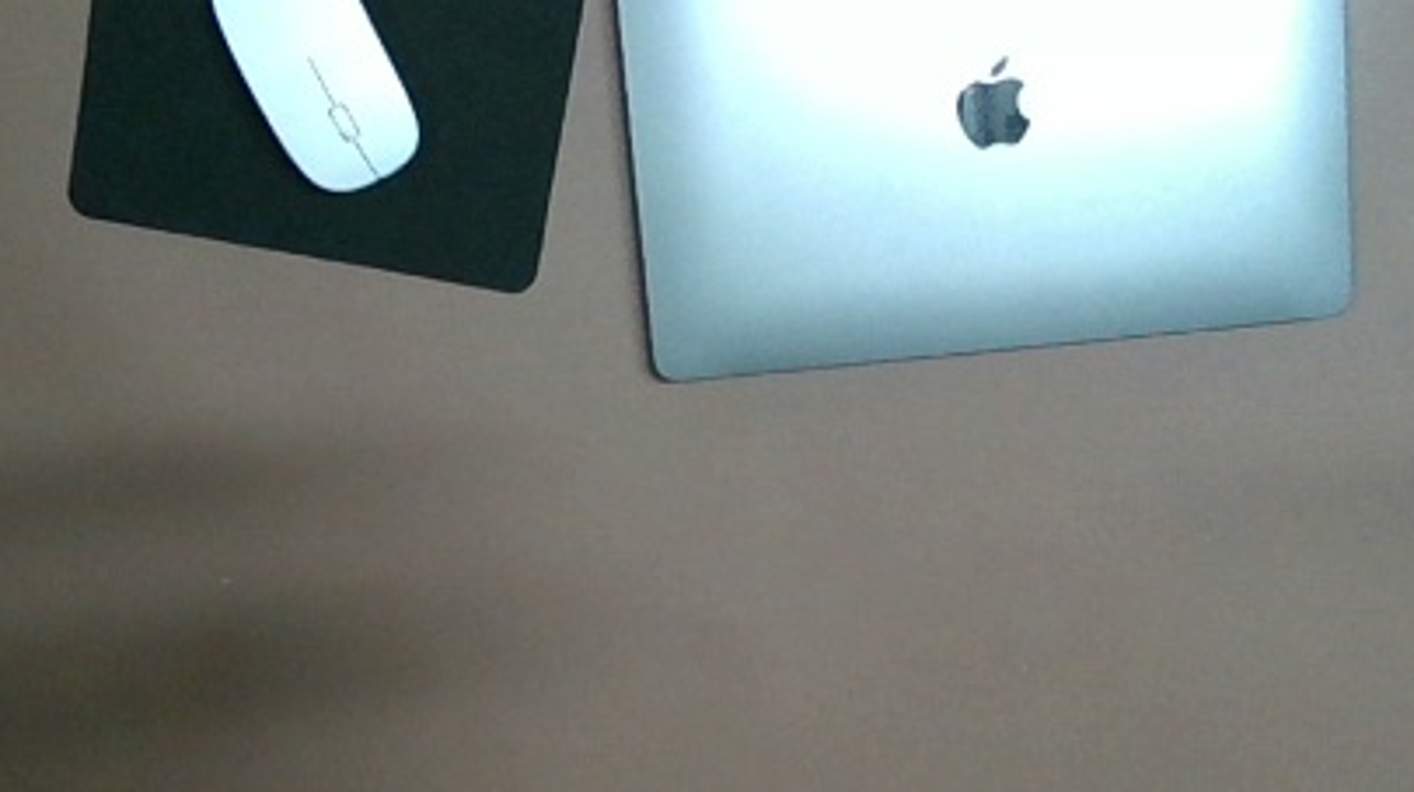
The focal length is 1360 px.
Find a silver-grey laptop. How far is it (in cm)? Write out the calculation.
Pixel: (972, 99)
Opposite edges: (633, 133), (1342, 62)
Size in the image = √((1342 - 633)² + (133 - 62)²) = 713 px
Real size ≈ 30.1 cm
Depth = focal length · real size / size in the image = 1360 · 30.1 / 713 = 57.4 cm
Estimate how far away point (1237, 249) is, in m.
0.579
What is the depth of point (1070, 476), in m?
0.600
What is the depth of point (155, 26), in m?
0.577
